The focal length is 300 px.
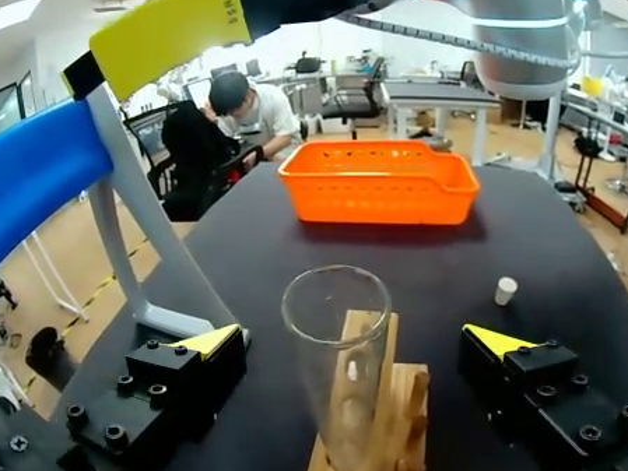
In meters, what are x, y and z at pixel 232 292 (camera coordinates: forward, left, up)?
(0.365, 0.104, -0.073)

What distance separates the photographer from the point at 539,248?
340mm

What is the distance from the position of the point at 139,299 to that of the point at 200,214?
3.101 ft

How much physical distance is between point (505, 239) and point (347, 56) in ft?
15.687

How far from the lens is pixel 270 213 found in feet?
1.691

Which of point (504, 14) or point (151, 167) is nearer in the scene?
point (504, 14)

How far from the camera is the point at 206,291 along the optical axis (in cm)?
25.3

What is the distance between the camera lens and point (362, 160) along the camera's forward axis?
0.525 m

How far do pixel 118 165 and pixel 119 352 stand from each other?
0.241m

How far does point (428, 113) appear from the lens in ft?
11.010

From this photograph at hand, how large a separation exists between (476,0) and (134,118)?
125.1 cm

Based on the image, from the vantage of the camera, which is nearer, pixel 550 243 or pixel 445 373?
pixel 445 373

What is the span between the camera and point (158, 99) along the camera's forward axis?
2799 mm

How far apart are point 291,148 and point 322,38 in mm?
3861

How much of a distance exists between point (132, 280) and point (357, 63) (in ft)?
13.607

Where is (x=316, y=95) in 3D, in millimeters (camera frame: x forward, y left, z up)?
(3368, -1, 1712)

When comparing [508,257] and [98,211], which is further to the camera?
[508,257]

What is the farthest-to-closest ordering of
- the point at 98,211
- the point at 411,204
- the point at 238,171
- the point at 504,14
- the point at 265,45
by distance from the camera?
the point at 265,45 > the point at 238,171 > the point at 411,204 > the point at 98,211 > the point at 504,14

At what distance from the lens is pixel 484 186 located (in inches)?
19.80

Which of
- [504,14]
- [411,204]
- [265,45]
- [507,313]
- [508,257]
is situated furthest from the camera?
[265,45]

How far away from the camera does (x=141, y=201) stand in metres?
0.203

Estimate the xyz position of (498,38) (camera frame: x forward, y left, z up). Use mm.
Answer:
(170, -148, 164)

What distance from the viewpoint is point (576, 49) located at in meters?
0.153
